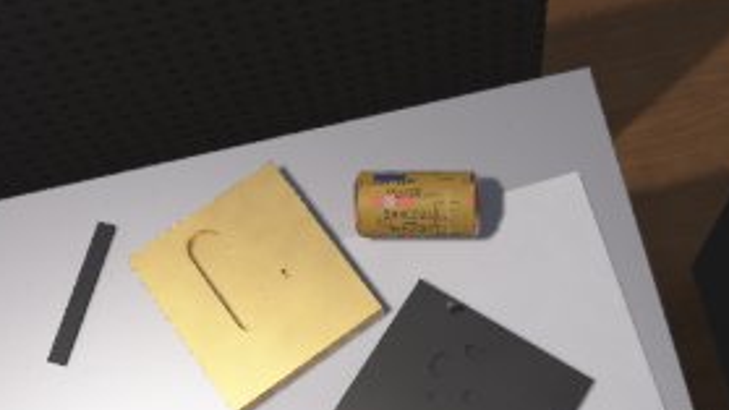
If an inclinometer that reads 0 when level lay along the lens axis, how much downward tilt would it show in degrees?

68 deg

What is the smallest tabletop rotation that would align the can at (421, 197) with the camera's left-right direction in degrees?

2 deg

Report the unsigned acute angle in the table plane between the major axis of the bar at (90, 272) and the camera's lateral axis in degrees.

74 deg

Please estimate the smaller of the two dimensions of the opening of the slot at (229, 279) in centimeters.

3.7 centimetres

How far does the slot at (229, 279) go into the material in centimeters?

1.1 centimetres

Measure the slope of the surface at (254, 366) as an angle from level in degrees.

0 deg

